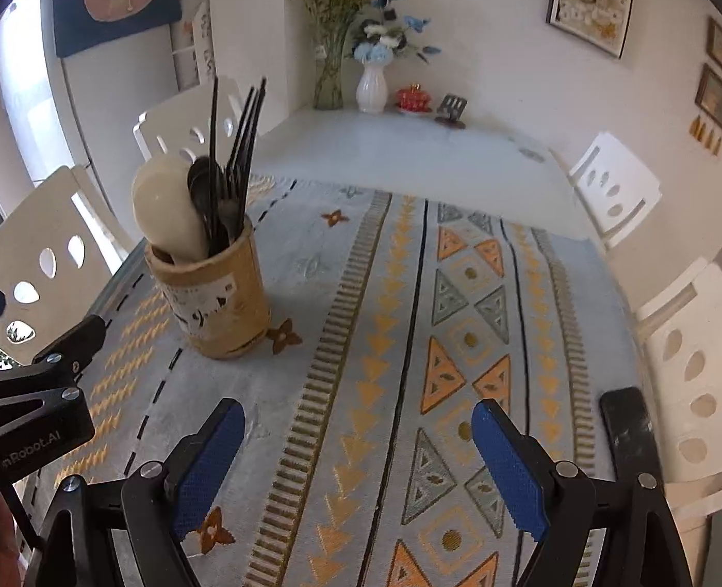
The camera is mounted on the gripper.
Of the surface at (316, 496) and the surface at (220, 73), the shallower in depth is the surface at (316, 496).
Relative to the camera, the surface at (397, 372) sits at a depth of 0.284 m.
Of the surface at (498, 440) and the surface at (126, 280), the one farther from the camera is the surface at (126, 280).
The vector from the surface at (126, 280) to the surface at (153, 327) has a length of 0.105 m.
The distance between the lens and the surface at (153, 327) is 0.295 m.
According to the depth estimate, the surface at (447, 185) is 0.544 m from the camera.
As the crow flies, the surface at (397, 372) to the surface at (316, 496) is 0.131 m.
